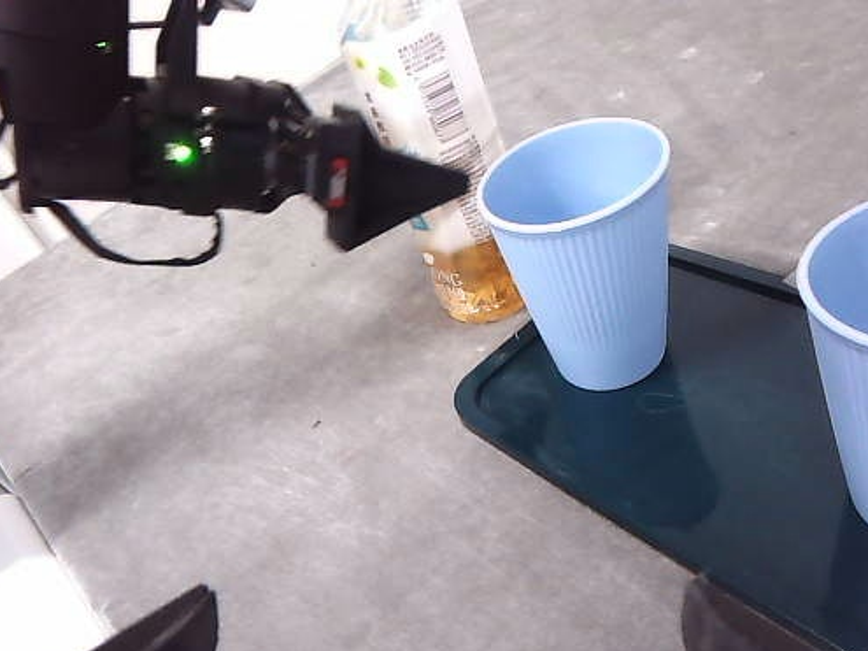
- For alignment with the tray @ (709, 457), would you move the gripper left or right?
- right
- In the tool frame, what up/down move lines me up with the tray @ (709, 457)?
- down by 69 mm
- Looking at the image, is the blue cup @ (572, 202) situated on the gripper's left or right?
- right
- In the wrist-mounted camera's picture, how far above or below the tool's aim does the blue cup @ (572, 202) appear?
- up by 32 mm
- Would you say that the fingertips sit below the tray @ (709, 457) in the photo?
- yes
